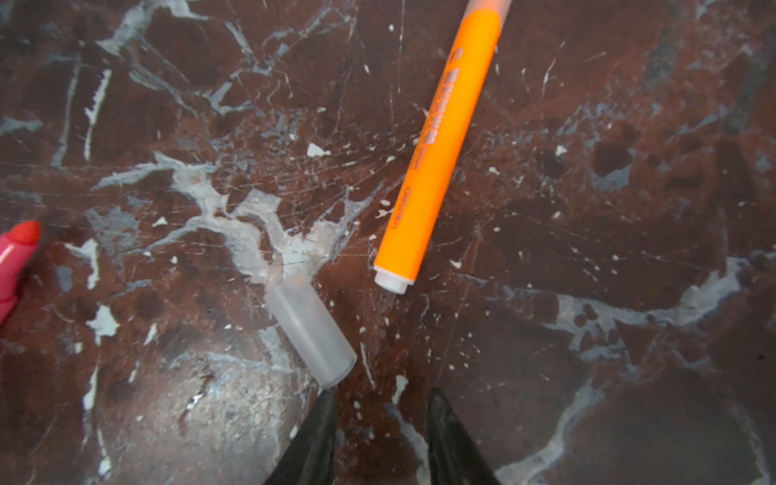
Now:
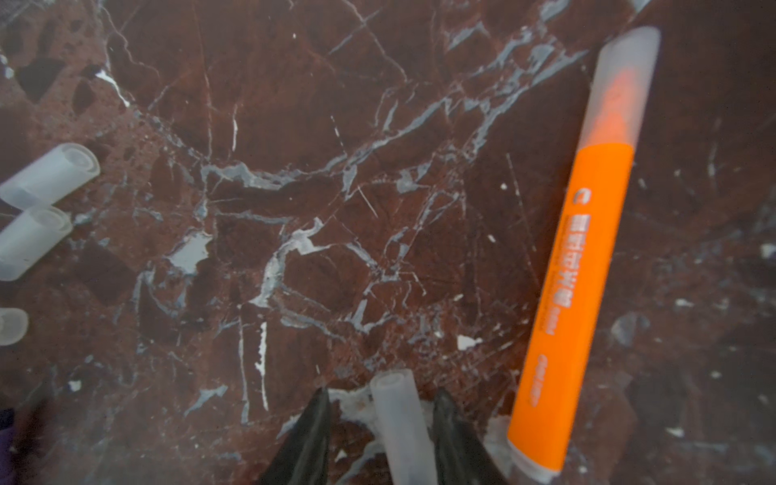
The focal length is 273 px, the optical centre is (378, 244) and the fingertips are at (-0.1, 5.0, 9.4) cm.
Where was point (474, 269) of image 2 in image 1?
[342, 89]
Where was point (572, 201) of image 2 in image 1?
[452, 56]
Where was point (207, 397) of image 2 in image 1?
[12, 127]
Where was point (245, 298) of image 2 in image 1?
[92, 37]
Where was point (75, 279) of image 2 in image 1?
out of view
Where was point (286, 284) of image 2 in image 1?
[146, 39]
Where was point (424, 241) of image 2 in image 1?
[305, 49]
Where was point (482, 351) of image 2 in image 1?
[327, 162]
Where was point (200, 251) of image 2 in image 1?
out of view
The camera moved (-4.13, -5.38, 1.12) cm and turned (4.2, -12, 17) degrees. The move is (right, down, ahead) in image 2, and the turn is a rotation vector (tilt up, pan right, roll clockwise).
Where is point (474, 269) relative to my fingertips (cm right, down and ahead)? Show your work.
Match in image 1: (342, 89)
Lens distortion: small
With the camera's turn undone = (342, 89) rotated by (-4.2, 12, -17) degrees = (360, 125)
Shift in y = 125 − 269 = -144 px
Pixels from centre = 125 − 244 = -119 px
Depth = (focal length × move down − pixels from centre × move ahead) ÷ shift = (273 × (-5.38) − (-119) × 1.12) ÷ (-144) = (-1468.74 − (-133.28)) ÷ (-144) = -1335.46 ÷ (-144) = 9.3 cm
Right of the camera = (x − centre x) × depth ÷ focal length = (474 − 378) × 9.3 ÷ 273 = 3.3 cm
Down from the camera = (y − centre y) × depth ÷ focal length = (269 − 244) × 9.3 ÷ 273 = 0.9 cm
Offset = (right, down, depth) − fingertips = (3.3, 0.9, 9.3) − (-0.1, 5.0, 9.4) = (3.4, -4.1, -0.1) cm
Between the fingers? no
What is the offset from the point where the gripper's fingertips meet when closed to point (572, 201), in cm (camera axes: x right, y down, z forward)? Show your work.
Match in image 1: (452, 56)
Lens distortion: small
With the camera's turn undone = (452, 56) rotated by (-4.2, 12, -17) degrees = (453, 53)
Shift in y = 53 − 201 = -148 px
Pixels from centre = 53 − 244 = -191 px
Depth = (focal length × move down − pixels from centre × move ahead) ÷ shift = (273 × (-5.38) − (-191) × 1.12) ÷ (-148) = (-1468.74 − (-213.92)) ÷ (-148) = -1254.82 ÷ (-148) = 8.5 cm
Right of the camera = (x − centre x) × depth ÷ focal length = (572 − 378) × 8.5 ÷ 273 = 6.0 cm
Down from the camera = (y − centre y) × depth ÷ focal length = (201 − 244) × 8.5 ÷ 273 = -1.3 cm
Offset = (right, down, depth) − fingertips = (6.0, -1.3, 8.5) − (-0.1, 5.0, 9.4) = (6.1, -6.3, -0.9) cm
Between the fingers? no
